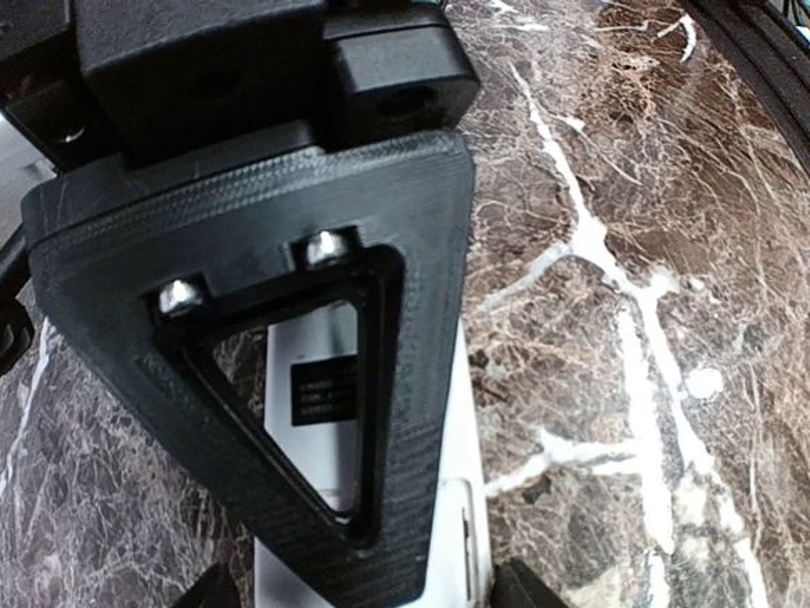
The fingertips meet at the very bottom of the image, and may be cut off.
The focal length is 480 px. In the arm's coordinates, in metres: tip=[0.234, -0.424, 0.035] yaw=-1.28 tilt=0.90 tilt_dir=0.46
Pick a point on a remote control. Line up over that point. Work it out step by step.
Remote control: at (443, 554)
Spot straight below the gripper: (366, 586)
Gap right in the image ≈ 0.017 m
Gap up in the image ≈ 0.007 m
Image right, in the arm's axes = (cos(yaw), sin(yaw)) = (cos(-1.28), sin(-1.28)) = (0.287, -0.958)
Image up, in the arm's axes = (-sin(yaw), cos(yaw)) = (0.958, 0.287)
Move = gap right · image right + gap up · image up = 0.017 · (0.287, -0.958) + 0.007 · (0.958, 0.287) = (0.012, -0.014) m
Target = tip + move = (0.234, -0.424) + (0.012, -0.014) = (0.246, -0.438) m
Distance to move = √(0.012² + (-0.014)²) = 0.018 m
Lined up already (within 0.02 m)? 0.018 < 0.02, so yes
